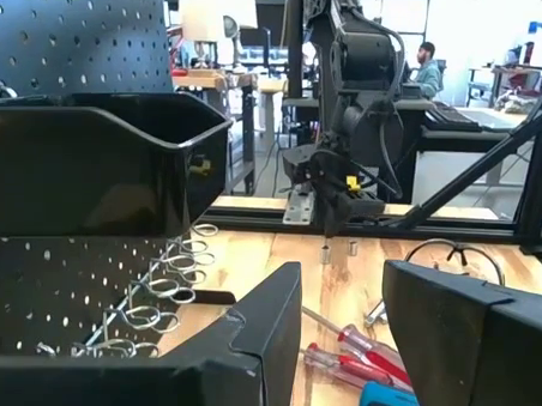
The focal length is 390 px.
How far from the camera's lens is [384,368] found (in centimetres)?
38.1

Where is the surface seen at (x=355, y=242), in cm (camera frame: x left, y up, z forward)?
(-15.3, -7.1, 68.9)

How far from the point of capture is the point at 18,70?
236 millimetres

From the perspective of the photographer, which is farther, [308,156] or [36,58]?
[308,156]

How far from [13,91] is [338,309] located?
41.5cm

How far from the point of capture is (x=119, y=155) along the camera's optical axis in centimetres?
15.5

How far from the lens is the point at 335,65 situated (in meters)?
0.469

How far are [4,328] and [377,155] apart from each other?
0.356 m

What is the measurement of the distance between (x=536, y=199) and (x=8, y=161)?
0.733 metres

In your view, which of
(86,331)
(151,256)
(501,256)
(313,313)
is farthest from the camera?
(501,256)

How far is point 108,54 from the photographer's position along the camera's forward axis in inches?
12.90

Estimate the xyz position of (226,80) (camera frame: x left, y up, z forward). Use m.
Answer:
(0.235, 0.656, 2.134)

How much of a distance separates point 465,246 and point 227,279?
41.3 centimetres

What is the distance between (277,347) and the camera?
68 mm

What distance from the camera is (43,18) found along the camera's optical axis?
25.7 cm

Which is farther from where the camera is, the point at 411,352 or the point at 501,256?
the point at 501,256

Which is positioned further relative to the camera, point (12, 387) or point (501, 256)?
point (501, 256)

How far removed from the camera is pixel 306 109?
3.859 ft

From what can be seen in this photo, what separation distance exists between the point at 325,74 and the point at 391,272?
1.959 ft

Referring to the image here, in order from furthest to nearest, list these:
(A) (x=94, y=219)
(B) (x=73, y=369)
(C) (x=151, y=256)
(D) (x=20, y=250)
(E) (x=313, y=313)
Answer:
(E) (x=313, y=313) → (C) (x=151, y=256) → (D) (x=20, y=250) → (A) (x=94, y=219) → (B) (x=73, y=369)

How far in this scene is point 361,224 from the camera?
722 mm

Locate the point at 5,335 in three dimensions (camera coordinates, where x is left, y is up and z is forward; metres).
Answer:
(0.148, -0.075, 0.232)

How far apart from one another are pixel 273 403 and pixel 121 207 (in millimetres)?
120
